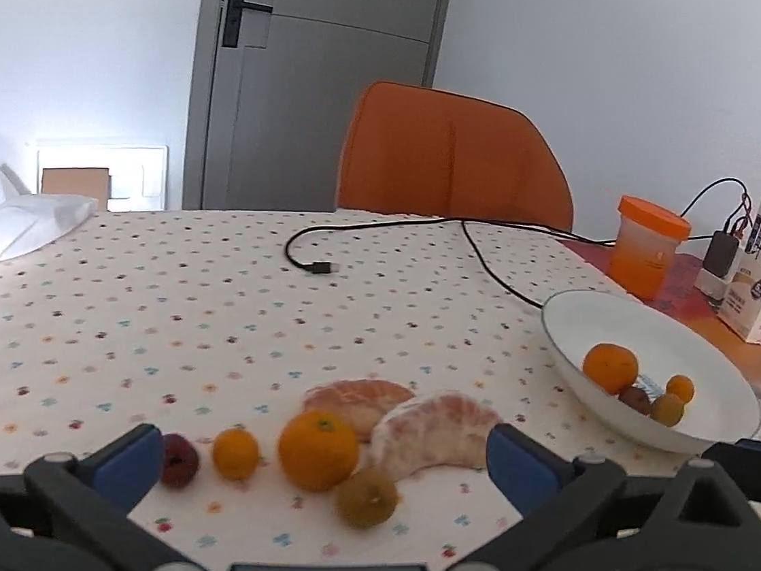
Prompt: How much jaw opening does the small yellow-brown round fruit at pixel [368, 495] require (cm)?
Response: 2.8 cm.

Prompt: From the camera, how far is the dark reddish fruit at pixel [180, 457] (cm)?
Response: 21.8 cm.

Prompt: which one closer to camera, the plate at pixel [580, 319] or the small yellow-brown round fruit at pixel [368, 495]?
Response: The small yellow-brown round fruit.

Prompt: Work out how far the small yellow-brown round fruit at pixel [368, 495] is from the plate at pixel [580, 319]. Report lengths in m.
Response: 0.283 m.

